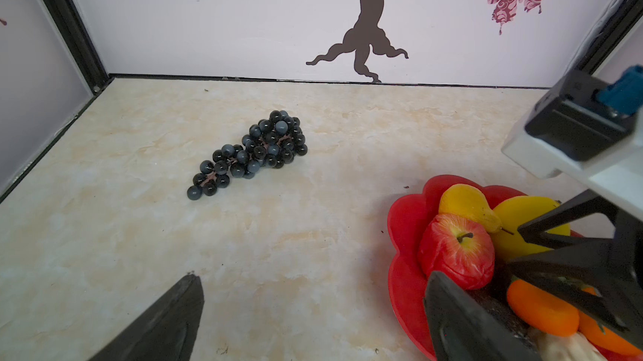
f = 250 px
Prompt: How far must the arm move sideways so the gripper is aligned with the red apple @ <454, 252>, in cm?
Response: Right by 14.0 cm

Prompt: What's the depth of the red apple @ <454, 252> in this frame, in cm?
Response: 24.3 cm

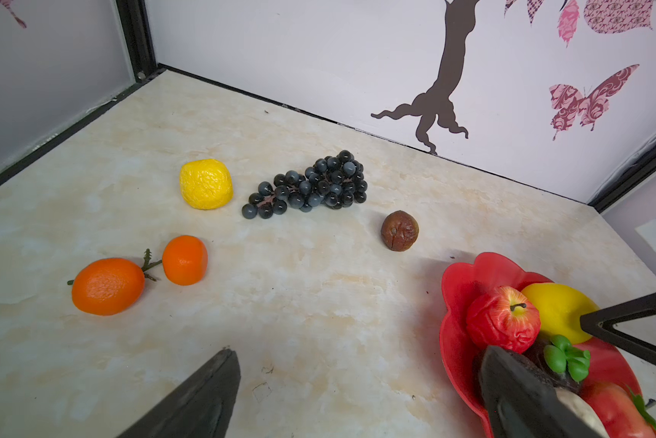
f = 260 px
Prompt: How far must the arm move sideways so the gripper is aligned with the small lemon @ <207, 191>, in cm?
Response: Left by 16.6 cm

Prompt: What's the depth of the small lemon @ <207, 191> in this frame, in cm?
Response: 28.4 cm

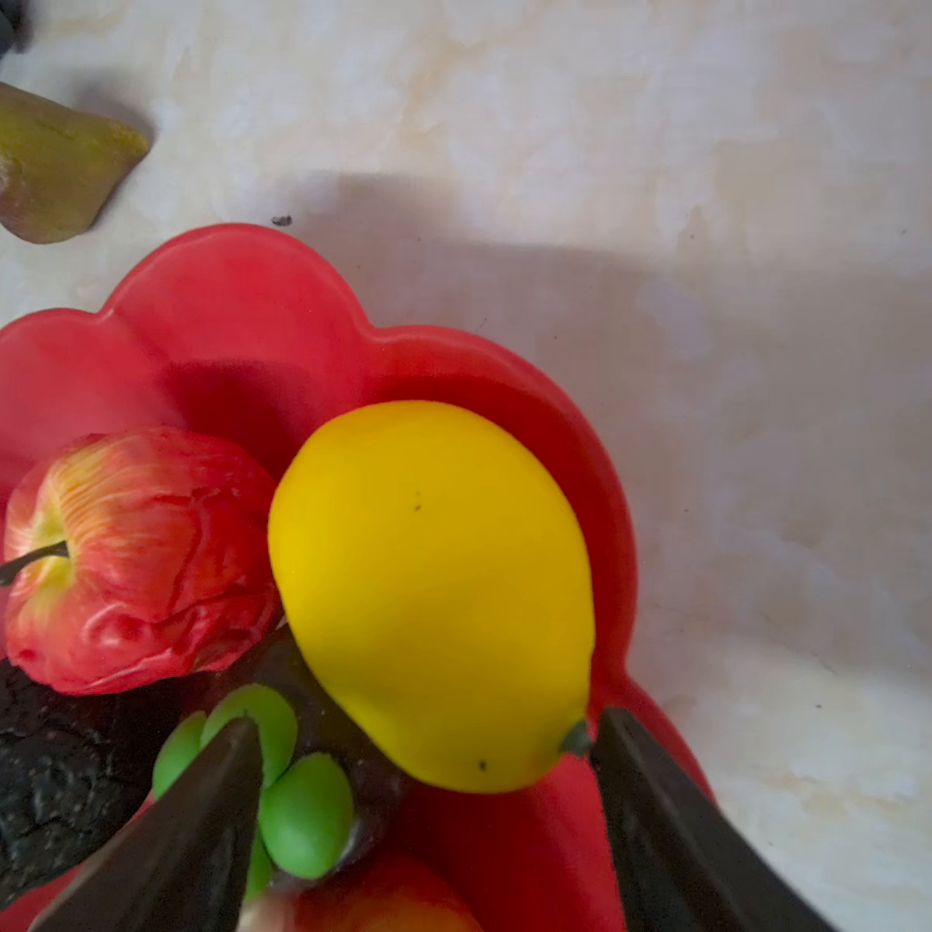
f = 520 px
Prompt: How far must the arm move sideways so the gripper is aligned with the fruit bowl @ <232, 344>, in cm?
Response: Left by 6.0 cm

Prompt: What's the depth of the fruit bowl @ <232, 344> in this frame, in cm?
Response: 15.7 cm

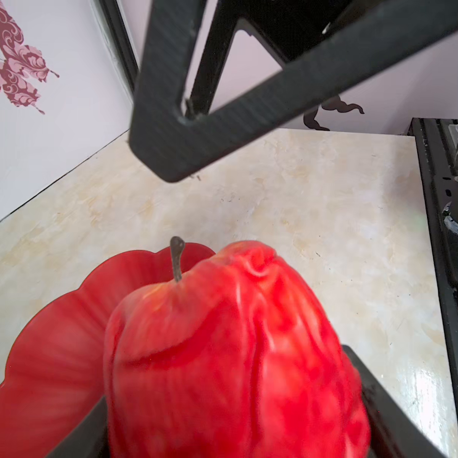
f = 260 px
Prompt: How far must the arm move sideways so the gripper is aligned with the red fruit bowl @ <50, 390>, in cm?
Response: Left by 17.8 cm

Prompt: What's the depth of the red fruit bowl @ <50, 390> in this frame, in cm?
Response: 23.9 cm

